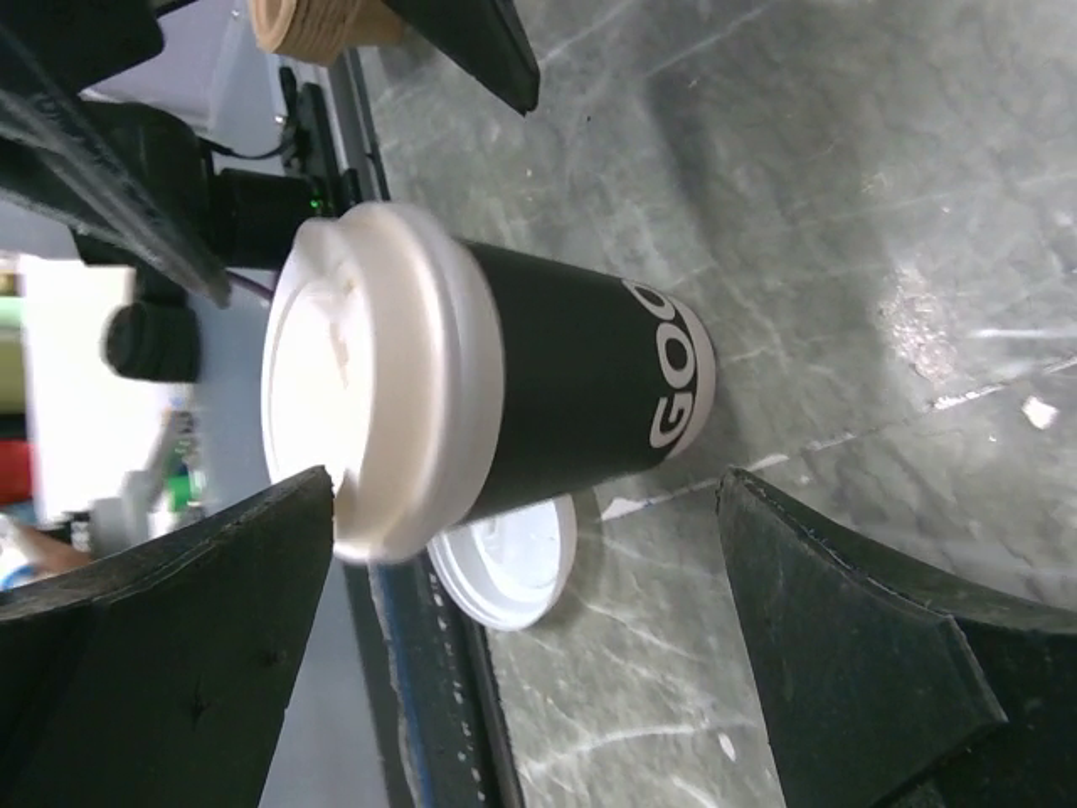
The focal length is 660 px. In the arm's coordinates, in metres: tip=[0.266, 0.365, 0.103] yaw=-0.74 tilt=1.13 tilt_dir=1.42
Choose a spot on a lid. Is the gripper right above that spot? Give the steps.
Lid: at (502, 564)
Going straight down, the gripper lands at: (758, 454)
Gap right in the picture ≈ -0.129 m
Gap up in the picture ≈ -0.061 m
Picture right, in the arm's axes = (cos(yaw), sin(yaw)) = (cos(-0.74), sin(-0.74)) = (0.738, -0.674)
Picture up, in the arm's axes = (-sin(yaw), cos(yaw)) = (0.674, 0.738)
Move = gap right * picture right + gap up * picture up = -0.129 * (0.738, -0.674) + (-0.061) * (0.674, 0.738) = (-0.136, 0.042) m
Goal = tip + move = (0.266, 0.365) + (-0.136, 0.042) = (0.130, 0.407) m
Distance to move = sqrt((-0.136)^2 + 0.042^2) = 0.142 m
Lined up (within 0.02 m)? 0.142 >= 0.02, so no
